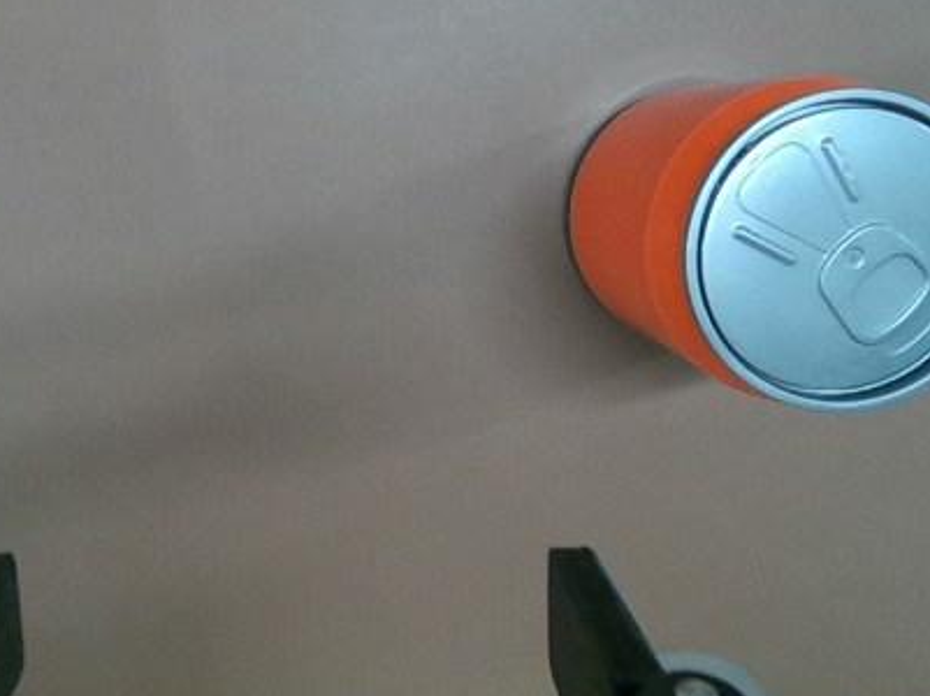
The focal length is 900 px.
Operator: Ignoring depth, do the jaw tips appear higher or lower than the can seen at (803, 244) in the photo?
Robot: Lower
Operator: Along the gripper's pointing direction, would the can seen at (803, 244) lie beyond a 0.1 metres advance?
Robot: Yep
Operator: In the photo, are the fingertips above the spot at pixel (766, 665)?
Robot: Yep
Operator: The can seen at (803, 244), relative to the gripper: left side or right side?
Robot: Right
